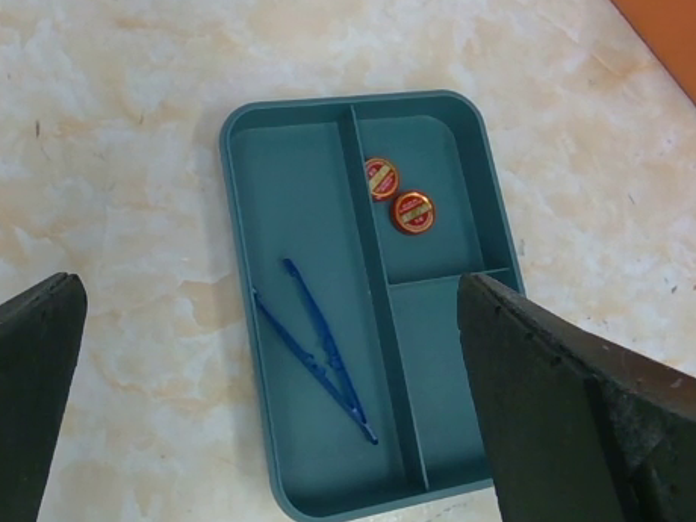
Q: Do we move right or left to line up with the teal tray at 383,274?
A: right
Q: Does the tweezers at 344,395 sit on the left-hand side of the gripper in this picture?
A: Nope
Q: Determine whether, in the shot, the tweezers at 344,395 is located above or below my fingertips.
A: Below
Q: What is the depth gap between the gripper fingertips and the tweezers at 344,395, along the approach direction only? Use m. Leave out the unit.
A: 0.067
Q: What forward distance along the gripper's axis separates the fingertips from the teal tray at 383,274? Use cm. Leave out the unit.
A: 11.9
